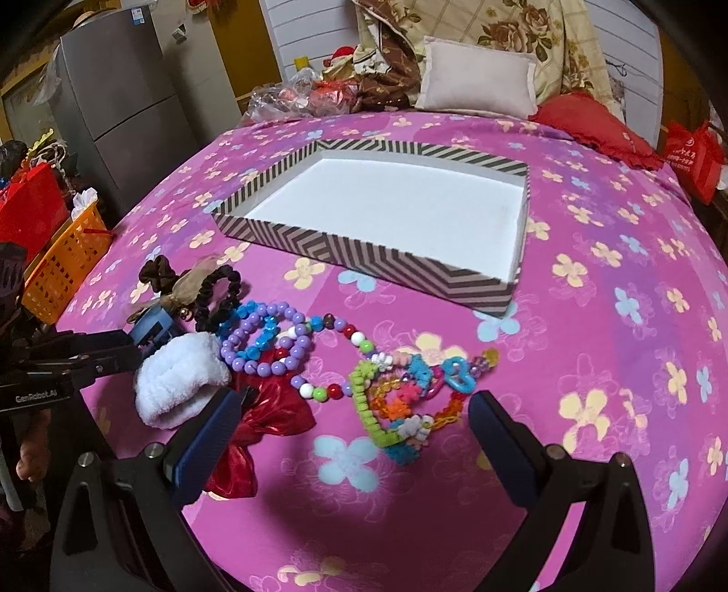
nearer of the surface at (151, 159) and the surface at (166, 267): The surface at (166, 267).
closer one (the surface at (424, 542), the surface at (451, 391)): The surface at (424, 542).
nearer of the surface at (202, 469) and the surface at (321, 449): The surface at (202, 469).
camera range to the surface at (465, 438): 138 mm.
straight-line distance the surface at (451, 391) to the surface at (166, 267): 279 mm.
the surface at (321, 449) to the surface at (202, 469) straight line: 90 mm.
